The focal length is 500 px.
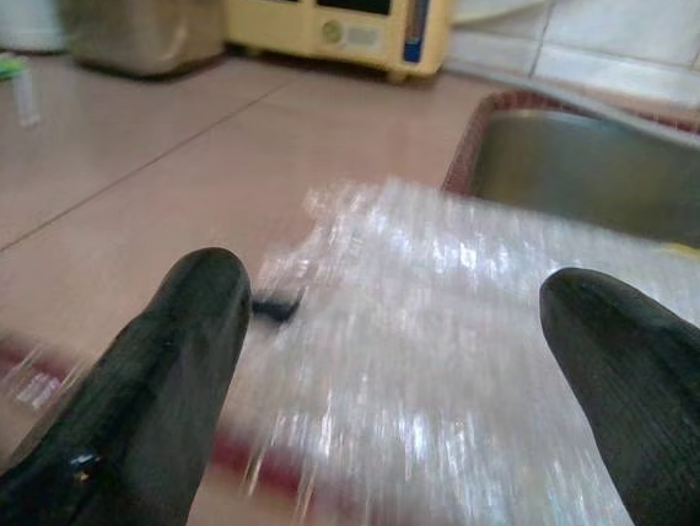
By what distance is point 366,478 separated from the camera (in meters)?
0.151

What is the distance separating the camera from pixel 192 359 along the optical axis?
0.074 meters

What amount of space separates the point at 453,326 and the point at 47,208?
23.4cm

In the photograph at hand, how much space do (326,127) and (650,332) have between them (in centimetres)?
35.4

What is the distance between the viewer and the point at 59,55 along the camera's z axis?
475 mm

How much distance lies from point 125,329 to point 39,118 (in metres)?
0.367

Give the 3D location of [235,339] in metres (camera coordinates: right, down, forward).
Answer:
(-0.022, 0.015, 0.096)

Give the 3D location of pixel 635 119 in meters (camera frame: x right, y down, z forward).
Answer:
(0.289, -0.145, 0.491)

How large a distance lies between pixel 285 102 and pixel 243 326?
1.197 ft

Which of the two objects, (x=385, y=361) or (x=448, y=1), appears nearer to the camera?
(x=385, y=361)

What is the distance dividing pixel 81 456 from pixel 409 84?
0.499 m

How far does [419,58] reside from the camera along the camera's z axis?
0.459m

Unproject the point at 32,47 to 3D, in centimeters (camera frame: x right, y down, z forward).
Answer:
(-29.1, -19.8, 46.8)

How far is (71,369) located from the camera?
0.651 feet

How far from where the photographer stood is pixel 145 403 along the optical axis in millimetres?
62

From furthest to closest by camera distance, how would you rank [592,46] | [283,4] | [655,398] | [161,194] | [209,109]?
[592,46]
[283,4]
[209,109]
[161,194]
[655,398]

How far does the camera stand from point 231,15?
0.484 metres

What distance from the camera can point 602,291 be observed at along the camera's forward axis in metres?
0.089

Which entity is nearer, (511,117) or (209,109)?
(209,109)

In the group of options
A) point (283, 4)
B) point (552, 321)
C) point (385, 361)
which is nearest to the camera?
point (552, 321)

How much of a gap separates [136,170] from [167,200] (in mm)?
45

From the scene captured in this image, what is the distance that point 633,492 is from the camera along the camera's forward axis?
0.236 feet

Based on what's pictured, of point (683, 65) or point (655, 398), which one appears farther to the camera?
point (683, 65)
